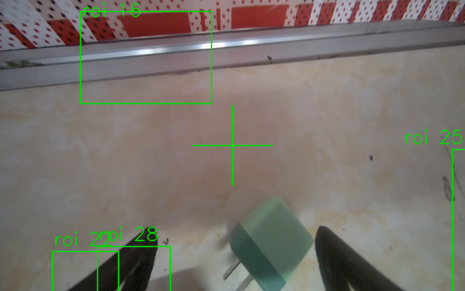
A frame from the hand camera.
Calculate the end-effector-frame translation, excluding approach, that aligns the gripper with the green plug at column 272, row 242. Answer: right: 2.4 cm, down: 1.4 cm
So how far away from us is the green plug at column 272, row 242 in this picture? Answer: 10.7 cm
